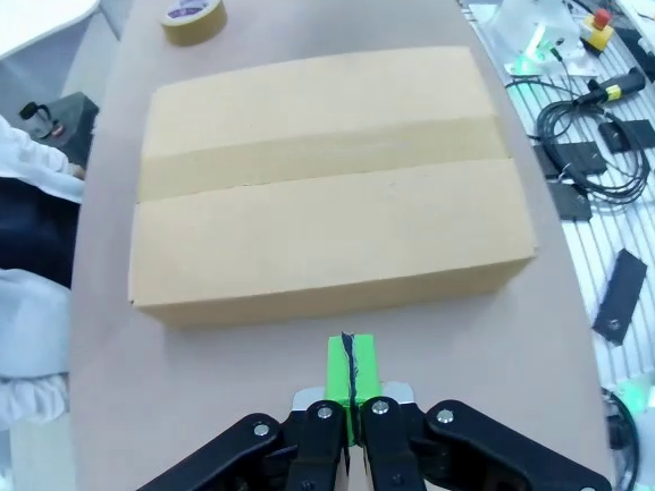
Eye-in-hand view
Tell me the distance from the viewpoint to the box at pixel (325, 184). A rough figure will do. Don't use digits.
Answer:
thirty-five centimetres
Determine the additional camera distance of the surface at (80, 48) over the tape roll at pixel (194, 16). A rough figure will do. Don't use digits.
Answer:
one hundred forty-nine centimetres
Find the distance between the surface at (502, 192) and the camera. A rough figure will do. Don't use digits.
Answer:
thirty-four centimetres
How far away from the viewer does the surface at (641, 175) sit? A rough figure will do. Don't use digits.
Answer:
fifty-seven centimetres
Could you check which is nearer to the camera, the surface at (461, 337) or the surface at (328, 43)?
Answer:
the surface at (461, 337)
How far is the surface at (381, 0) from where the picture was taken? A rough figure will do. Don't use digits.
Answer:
sixty centimetres
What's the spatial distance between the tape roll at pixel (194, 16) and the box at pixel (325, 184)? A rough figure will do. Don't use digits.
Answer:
forty-two centimetres
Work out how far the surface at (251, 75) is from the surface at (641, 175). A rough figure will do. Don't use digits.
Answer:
sixty-six centimetres
